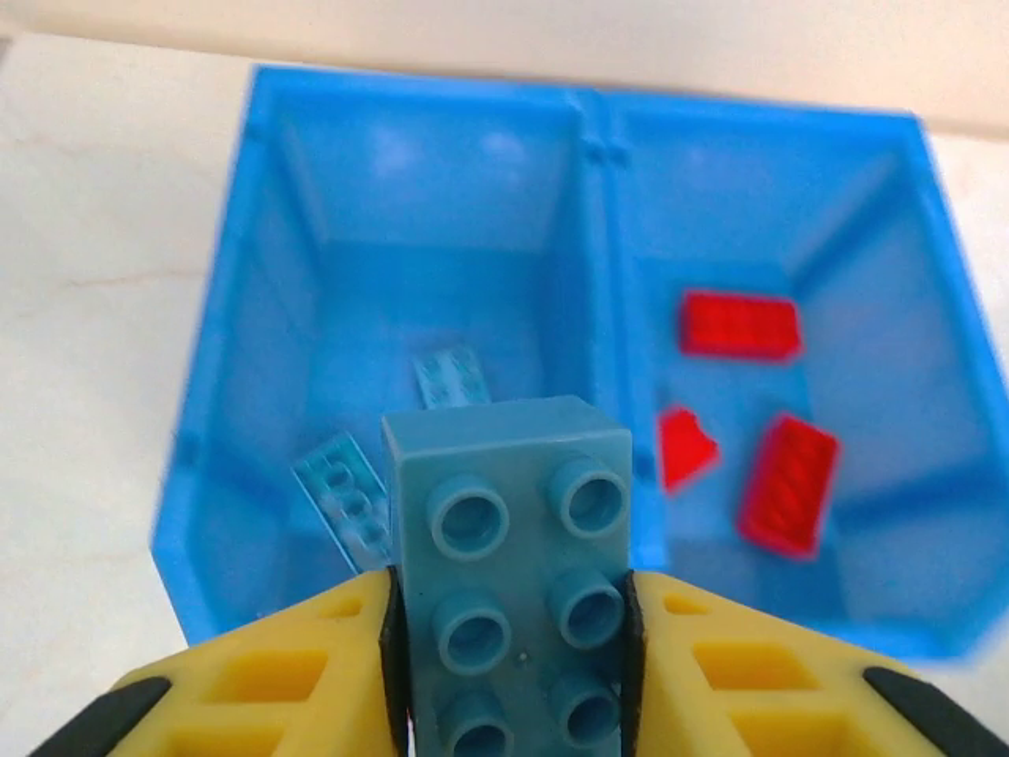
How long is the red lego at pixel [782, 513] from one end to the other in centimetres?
7 cm
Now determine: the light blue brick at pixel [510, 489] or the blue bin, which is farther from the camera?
The blue bin
